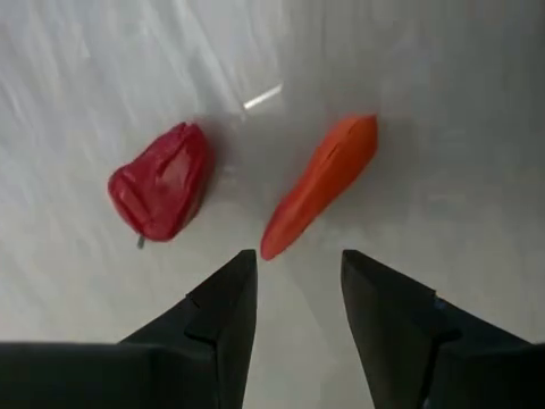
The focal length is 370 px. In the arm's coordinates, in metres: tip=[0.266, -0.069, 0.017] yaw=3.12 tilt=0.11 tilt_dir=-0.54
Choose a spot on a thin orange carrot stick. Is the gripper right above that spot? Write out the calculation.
Thin orange carrot stick: pixel (319, 184)
Spot straight below the gripper: (303, 239)
Gap right in the image ≈ 0.004 m
Gap up in the image ≈ 0.024 m
Image right, in the arm's axes = (cos(yaw), sin(yaw)) = (cos(3.12), sin(3.12)) = (-1.000, 0.022)
Image up, in the arm's axes = (-sin(yaw), cos(yaw)) = (-0.022, -1.000)
Move = gap right × image right + gap up × image up = 0.004 × (-1.000, 0.022) + 0.024 × (-0.022, -1.000) = (-0.005, -0.024) m
New position = tip + move = (0.266, -0.069) + (-0.005, -0.024) = (0.261, -0.093) m
Length of the move = √((-0.005)² + (-0.024)²) = 0.025 m
Lined up (within 0.02 m)? 0.025 ≥ 0.02, so no
